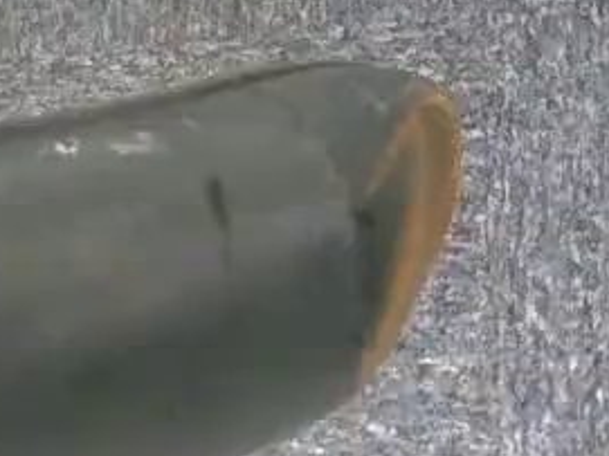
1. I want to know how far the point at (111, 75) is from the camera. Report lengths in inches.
roughly 27.4 inches
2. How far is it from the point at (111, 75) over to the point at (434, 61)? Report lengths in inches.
roughly 9.5 inches
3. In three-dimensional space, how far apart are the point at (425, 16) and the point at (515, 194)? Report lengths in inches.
roughly 4.6 inches
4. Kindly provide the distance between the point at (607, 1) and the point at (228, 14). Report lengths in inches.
roughly 9.3 inches
